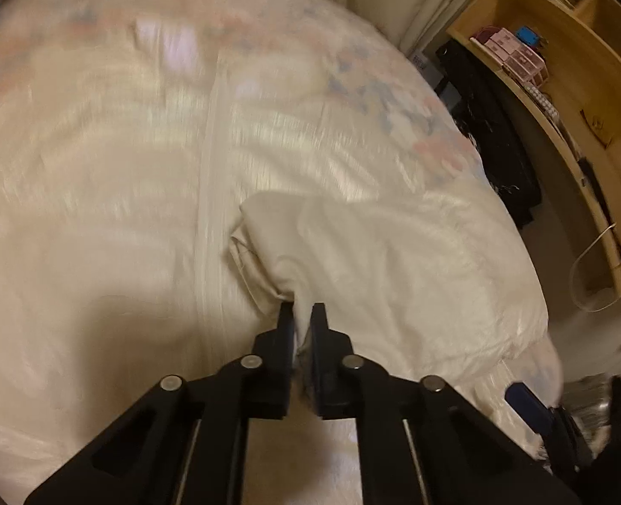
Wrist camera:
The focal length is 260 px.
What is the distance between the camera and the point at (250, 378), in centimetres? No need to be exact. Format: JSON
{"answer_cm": 8}

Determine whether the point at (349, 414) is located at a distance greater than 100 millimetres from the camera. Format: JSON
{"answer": false}

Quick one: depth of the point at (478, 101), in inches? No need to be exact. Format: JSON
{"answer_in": 34}

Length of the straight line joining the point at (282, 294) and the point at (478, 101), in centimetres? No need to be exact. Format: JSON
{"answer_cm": 126}

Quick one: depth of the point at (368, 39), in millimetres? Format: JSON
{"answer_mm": 578}

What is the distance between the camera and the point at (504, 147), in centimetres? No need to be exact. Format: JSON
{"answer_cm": 80}

